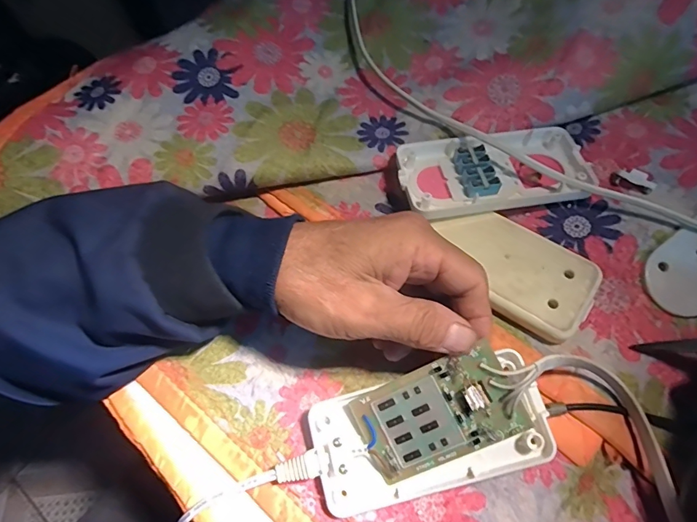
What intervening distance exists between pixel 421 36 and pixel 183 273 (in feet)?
0.87

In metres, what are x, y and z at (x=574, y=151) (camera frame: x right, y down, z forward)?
(0.157, -0.076, 0.297)

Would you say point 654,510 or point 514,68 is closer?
point 654,510

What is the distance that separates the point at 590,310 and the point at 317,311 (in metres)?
0.17

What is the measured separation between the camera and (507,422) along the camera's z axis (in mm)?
220

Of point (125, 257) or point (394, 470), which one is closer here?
point (125, 257)

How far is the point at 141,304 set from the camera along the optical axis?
21.7 centimetres

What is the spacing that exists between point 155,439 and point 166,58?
270 millimetres

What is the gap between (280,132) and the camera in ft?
1.00

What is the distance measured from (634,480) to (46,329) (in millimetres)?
345

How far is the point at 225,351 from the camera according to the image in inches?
10.94

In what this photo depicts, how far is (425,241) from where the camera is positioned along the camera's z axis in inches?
8.34

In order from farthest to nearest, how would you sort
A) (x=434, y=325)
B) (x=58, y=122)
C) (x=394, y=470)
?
(x=58, y=122) > (x=394, y=470) > (x=434, y=325)

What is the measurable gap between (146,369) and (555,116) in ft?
1.07

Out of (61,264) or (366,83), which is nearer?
(61,264)

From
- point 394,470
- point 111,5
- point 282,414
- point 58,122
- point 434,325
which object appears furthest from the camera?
point 111,5

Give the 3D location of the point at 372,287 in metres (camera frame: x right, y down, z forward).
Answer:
(0.011, 0.013, 0.206)

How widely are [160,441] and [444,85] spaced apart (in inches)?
12.15

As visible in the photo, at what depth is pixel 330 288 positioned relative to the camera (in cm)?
20.4

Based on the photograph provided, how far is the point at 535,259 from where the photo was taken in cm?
26.6

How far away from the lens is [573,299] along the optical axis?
0.833ft

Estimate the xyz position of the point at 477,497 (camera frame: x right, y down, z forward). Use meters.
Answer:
(0.071, 0.131, 0.238)

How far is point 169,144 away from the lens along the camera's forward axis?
0.30m
